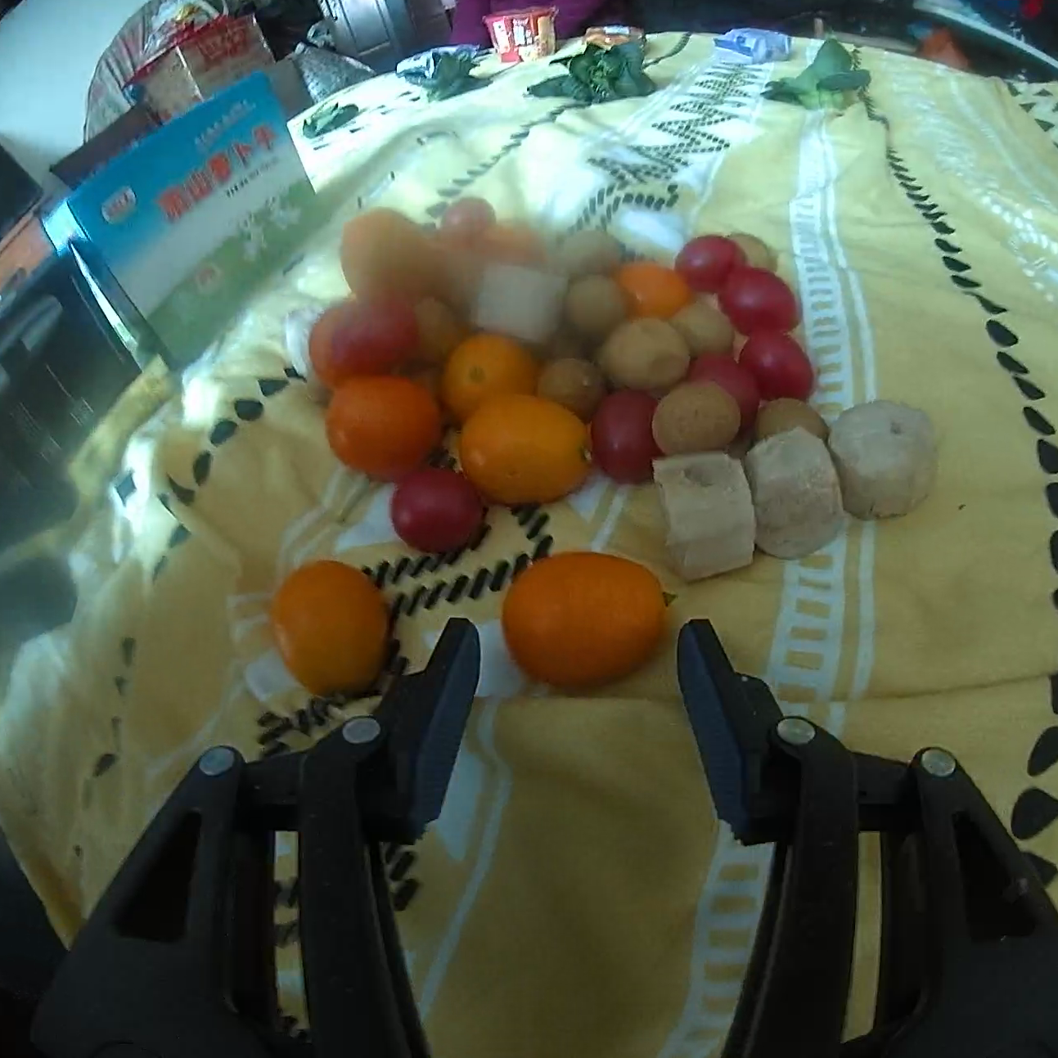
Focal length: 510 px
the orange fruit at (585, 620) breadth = 4.0 cm
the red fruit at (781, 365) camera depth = 15.2 cm
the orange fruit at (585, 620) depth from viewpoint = 11.3 cm
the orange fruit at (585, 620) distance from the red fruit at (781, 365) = 10.6 cm
